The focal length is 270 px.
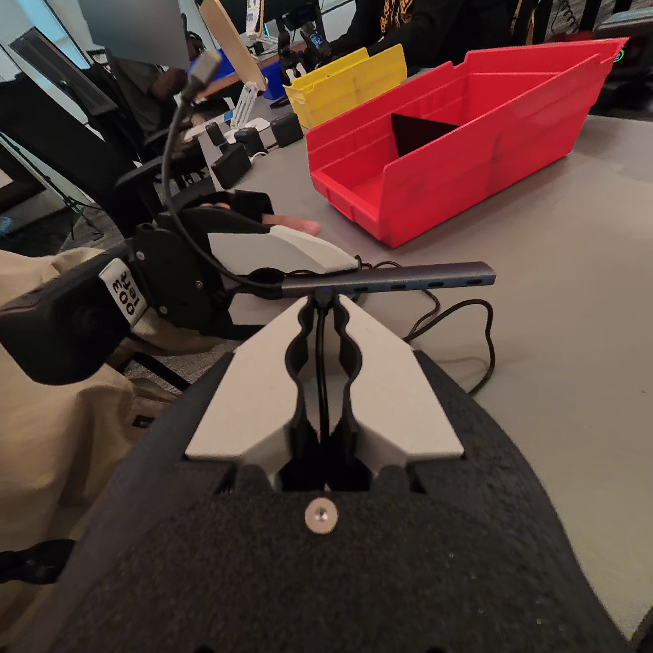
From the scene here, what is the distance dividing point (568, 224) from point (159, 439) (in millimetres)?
384

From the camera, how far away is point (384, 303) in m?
0.287

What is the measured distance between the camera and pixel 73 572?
46 mm

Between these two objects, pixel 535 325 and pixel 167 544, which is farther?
pixel 535 325

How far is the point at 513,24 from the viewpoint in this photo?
3.168 ft

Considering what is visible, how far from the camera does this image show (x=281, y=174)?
617mm

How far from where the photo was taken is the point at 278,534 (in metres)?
0.047

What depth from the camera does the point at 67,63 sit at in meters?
1.147

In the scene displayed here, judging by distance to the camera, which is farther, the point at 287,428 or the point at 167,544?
the point at 287,428

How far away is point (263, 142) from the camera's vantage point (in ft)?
2.873

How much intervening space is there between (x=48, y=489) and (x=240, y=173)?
0.724 meters

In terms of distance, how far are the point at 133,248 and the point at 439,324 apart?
24.6 centimetres

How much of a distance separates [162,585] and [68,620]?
14 mm

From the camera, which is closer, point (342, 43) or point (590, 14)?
point (342, 43)

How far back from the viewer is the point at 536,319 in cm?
22.7

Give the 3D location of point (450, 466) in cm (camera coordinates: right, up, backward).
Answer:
(2.8, -3.1, -6.1)

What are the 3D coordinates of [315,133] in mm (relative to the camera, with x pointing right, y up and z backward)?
(-16, 277, -394)

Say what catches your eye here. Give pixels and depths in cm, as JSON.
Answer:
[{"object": "red bin", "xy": [459, 169], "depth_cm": 29.1}, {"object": "yellow bin", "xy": [339, 84], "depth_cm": 70.6}, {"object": "slim grey hub", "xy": [406, 279], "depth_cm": 15.2}, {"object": "black divider", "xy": [417, 134], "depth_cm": 39.2}, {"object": "black connector", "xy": [322, 295], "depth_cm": 14.9}]
